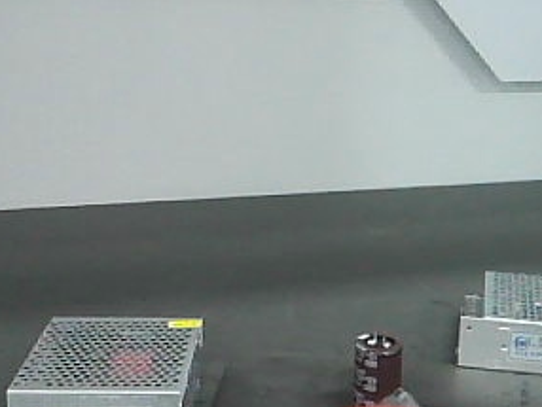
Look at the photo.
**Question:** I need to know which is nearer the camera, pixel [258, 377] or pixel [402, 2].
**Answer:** Pixel [258, 377]

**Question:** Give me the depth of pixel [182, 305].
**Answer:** 757 millimeters

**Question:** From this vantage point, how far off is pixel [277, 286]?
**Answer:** 799 millimeters

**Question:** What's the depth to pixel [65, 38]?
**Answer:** 967 millimeters

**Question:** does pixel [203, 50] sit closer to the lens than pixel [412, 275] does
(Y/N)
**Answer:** N

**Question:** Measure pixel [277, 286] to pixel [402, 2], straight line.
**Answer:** 405 millimeters

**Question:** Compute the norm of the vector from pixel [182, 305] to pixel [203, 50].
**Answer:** 344 millimeters

